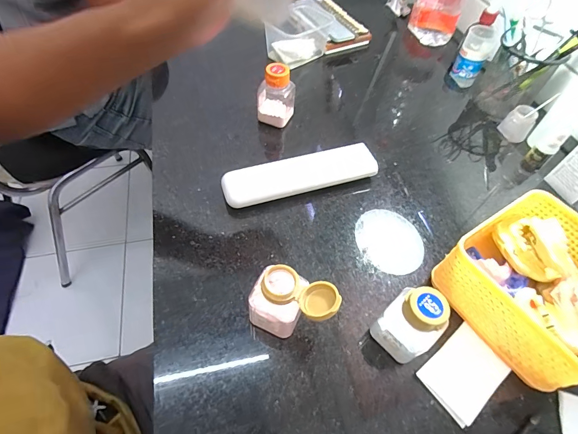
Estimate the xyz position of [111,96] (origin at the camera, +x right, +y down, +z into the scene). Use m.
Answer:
(-0.394, -0.268, 0.737)

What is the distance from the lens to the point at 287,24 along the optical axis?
1.944 feet

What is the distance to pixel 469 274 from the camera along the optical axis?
0.931 feet

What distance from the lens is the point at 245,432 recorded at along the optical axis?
0.814 feet

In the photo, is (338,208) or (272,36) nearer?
(338,208)

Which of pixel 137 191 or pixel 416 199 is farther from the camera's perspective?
pixel 137 191

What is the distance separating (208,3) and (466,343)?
33.9cm

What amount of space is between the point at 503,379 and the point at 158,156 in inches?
16.56

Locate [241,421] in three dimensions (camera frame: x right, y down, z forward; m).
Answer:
(-0.036, 0.156, 0.252)

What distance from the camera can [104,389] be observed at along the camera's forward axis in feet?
1.450

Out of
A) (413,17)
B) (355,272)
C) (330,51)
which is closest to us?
(355,272)

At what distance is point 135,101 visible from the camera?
2.543 ft

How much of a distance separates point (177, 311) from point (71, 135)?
69.2cm

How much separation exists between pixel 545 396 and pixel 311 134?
14.23 inches

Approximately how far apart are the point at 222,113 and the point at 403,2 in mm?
495

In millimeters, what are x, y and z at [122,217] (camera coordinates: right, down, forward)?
(-590, 3, 1170)

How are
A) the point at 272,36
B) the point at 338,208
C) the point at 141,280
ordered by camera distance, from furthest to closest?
1. the point at 141,280
2. the point at 272,36
3. the point at 338,208

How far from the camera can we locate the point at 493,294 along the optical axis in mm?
272

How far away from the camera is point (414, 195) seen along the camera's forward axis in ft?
1.316

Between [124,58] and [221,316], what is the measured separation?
0.226 m

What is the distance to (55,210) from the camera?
917mm

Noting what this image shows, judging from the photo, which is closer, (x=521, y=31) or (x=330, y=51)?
(x=521, y=31)

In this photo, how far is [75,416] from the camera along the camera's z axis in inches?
12.73
